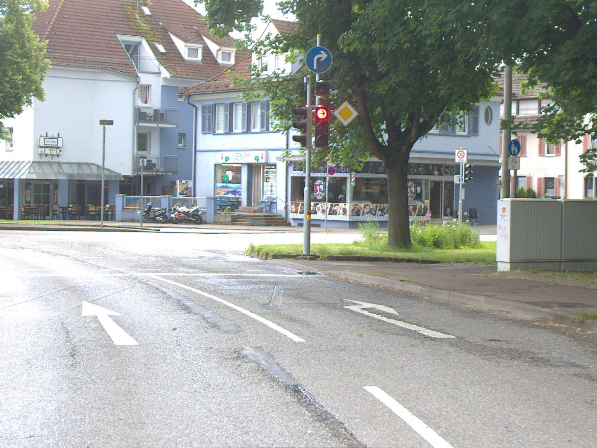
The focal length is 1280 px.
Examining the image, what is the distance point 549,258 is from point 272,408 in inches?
559

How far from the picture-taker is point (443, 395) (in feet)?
31.4

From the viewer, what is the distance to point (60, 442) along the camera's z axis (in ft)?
25.8

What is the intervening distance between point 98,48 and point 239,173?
12305 mm

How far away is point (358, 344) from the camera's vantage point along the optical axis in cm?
1274

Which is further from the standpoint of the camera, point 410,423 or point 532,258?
point 532,258

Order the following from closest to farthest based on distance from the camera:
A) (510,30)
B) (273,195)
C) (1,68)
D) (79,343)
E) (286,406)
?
(286,406), (79,343), (510,30), (1,68), (273,195)

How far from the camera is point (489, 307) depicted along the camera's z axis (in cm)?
1672

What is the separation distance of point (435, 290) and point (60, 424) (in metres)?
10.8

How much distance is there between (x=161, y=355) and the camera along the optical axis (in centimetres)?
1194

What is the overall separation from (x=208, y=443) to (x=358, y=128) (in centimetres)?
2542

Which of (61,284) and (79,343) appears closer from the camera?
(79,343)

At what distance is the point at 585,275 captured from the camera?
68.9 ft

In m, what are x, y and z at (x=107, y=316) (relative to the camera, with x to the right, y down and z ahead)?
(-2.29, 1.10, 15.30)

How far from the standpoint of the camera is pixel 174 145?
7830 cm

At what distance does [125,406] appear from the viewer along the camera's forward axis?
30.0 feet

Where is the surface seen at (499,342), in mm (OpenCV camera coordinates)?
(2024, 1190, 12896)

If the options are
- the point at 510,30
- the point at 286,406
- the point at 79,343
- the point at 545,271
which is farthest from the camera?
the point at 545,271

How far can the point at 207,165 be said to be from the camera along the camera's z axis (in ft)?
239

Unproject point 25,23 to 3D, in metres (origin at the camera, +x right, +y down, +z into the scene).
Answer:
(-11.09, -8.10, 51.92)

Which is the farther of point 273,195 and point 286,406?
point 273,195

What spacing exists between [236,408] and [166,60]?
232ft

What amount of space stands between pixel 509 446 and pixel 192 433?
199 cm
